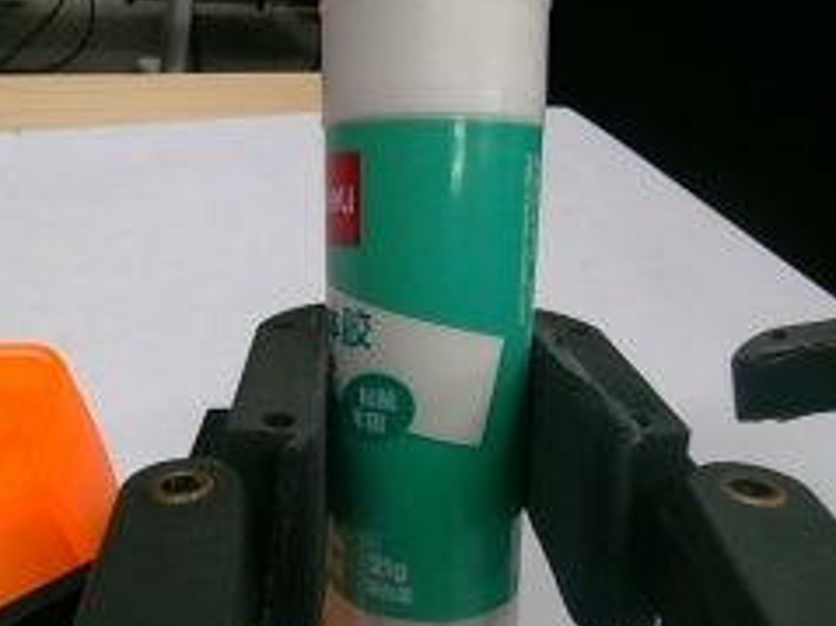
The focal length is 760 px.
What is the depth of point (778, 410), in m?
0.18
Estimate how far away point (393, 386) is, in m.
0.09
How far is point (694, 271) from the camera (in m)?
0.43
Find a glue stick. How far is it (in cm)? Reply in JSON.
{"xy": [435, 8], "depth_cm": 8.2}
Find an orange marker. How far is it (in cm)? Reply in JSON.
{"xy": [1, 477], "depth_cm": 7.2}
